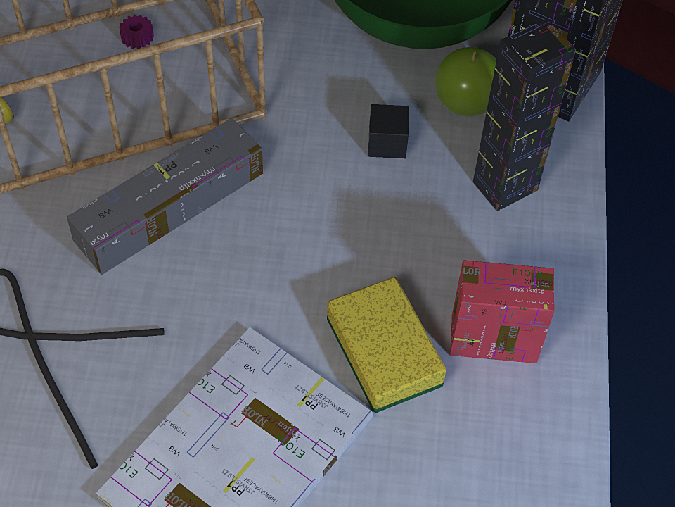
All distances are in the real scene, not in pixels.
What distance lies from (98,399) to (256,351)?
13.3 cm

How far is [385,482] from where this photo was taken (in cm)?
96.7

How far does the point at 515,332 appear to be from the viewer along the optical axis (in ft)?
3.24

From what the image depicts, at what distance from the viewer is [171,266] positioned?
107.1cm

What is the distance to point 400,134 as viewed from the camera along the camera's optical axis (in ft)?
3.65

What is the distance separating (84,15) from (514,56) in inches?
18.34

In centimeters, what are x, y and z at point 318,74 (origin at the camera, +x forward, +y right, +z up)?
(119.4, -1.8, 17.1)

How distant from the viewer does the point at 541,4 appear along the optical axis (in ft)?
3.53

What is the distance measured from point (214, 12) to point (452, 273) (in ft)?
1.21

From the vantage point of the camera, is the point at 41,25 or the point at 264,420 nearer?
the point at 264,420

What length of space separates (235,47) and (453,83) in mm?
220

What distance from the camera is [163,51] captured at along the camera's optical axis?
1036 millimetres

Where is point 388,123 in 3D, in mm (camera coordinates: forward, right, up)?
(1119, 46, 117)

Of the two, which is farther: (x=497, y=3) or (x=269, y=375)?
(x=497, y=3)

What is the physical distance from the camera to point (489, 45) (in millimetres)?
1220

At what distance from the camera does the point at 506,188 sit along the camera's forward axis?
1085mm

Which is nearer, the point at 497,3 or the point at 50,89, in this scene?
the point at 50,89
